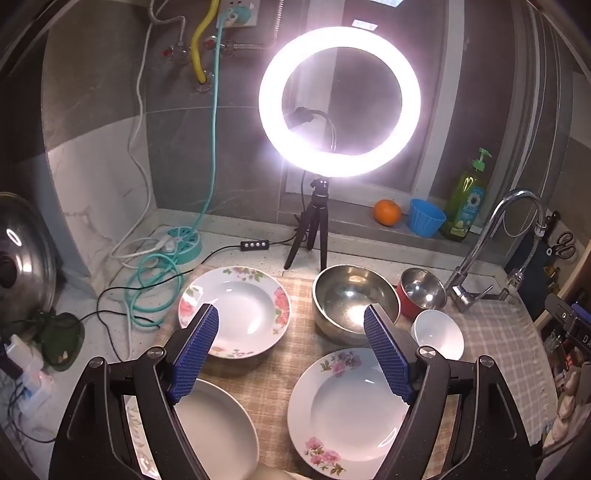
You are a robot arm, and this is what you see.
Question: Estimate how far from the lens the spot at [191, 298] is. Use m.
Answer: 0.34 m.

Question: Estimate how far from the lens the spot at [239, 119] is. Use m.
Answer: 0.42 m.

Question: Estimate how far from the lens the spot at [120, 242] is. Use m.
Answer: 0.43 m.

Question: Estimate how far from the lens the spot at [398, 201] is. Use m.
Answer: 0.61 m.

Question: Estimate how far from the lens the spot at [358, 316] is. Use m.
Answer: 0.36 m.

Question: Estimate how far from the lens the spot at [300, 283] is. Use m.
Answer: 0.44 m.

